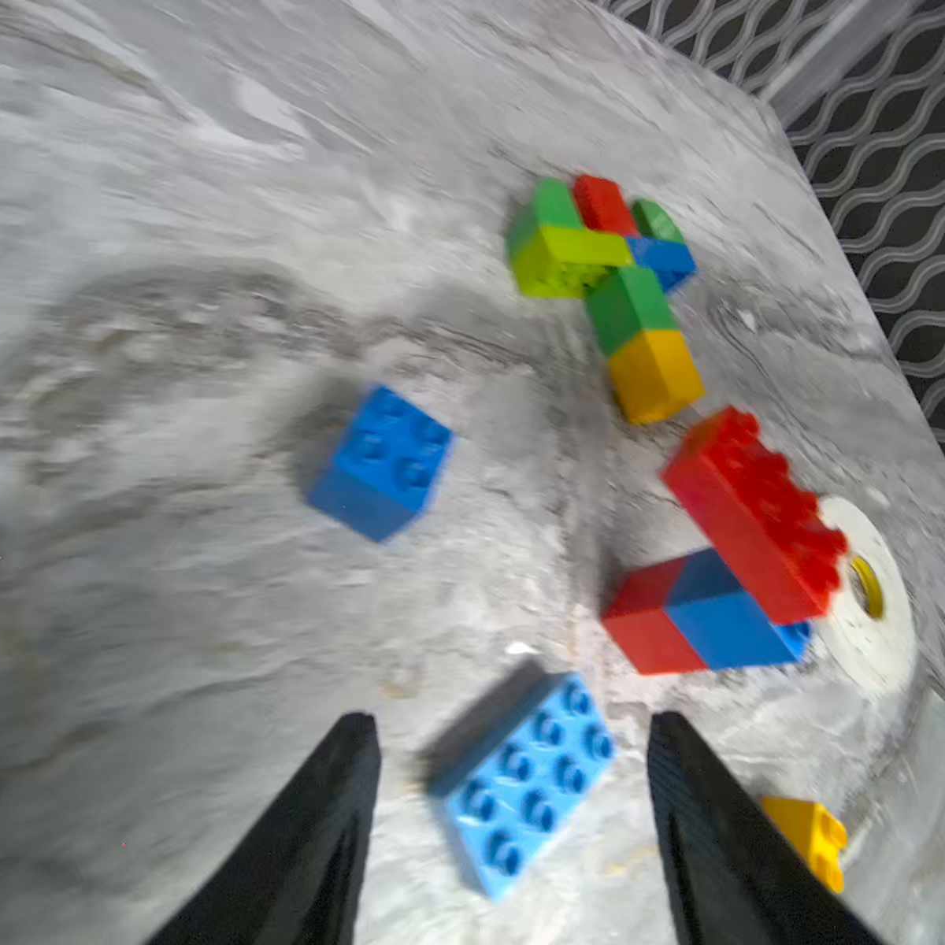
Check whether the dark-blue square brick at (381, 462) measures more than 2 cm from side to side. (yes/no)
Yes
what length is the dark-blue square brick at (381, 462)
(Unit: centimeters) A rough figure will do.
Probably 4 cm.
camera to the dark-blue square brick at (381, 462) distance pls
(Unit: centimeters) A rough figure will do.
It's 16 cm away.
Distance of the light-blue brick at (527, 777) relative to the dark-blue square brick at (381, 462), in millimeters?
It's about 106 mm.
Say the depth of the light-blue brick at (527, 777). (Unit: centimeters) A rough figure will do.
17 cm from the camera.
